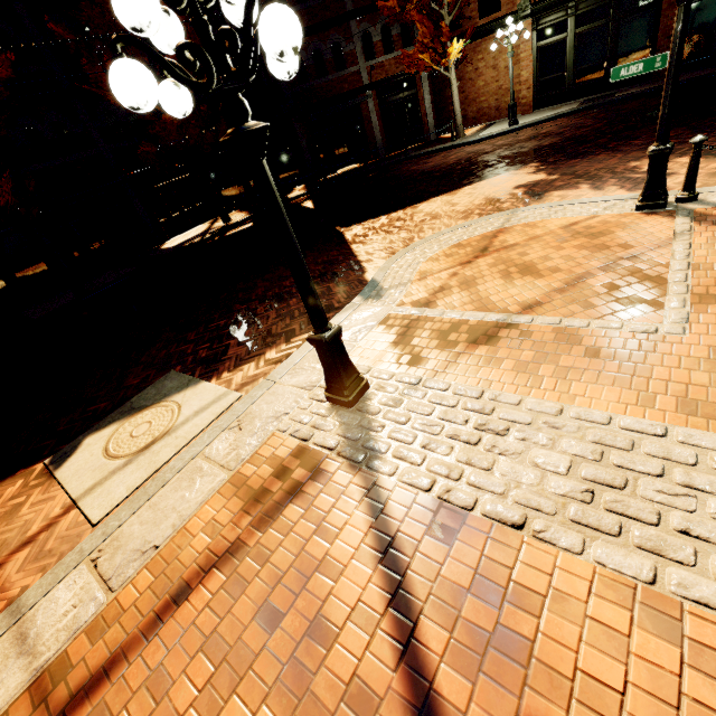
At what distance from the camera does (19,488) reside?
463 centimetres

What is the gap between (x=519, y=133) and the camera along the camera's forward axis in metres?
14.8

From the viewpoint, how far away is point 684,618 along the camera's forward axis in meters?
1.85

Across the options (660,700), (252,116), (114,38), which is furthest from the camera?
(252,116)

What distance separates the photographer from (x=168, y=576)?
2.87 meters

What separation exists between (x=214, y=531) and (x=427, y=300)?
3948 millimetres

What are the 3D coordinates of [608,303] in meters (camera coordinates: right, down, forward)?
(2.82, -0.61, 4.04)

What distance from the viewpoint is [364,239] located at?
909 cm

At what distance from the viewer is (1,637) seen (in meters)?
2.82

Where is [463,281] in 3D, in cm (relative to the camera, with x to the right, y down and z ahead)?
(161, -117, 546)

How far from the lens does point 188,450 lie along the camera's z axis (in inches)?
158

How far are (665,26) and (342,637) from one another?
2171 centimetres

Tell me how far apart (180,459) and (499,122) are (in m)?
21.1

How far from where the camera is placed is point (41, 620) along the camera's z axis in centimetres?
284

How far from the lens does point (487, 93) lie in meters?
18.1

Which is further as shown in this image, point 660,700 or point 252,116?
point 252,116

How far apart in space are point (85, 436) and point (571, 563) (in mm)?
6002

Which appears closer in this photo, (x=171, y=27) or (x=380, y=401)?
(x=171, y=27)

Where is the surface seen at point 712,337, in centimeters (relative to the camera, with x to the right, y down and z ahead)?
(321, -19, 325)

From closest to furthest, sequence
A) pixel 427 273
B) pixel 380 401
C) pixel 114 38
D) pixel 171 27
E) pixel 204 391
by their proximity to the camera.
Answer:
pixel 114 38 → pixel 171 27 → pixel 380 401 → pixel 204 391 → pixel 427 273

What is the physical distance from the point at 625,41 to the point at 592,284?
17.6 metres

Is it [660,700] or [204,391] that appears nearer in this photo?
[660,700]

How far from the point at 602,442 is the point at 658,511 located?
22.5 inches
